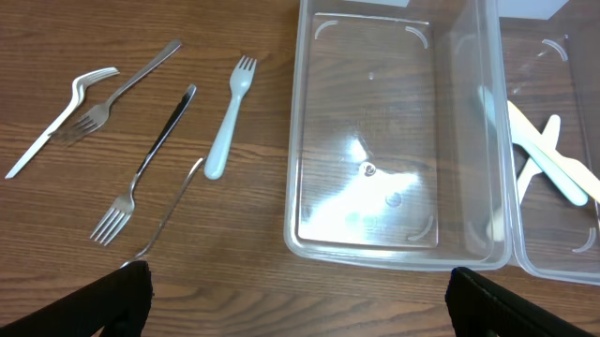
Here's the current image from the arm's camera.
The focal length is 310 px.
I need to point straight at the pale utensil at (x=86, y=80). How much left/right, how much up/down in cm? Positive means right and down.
(-25.7, -1.0)
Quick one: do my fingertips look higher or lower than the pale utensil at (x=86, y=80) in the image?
lower
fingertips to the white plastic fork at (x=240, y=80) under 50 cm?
yep
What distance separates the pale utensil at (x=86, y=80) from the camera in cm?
36.0
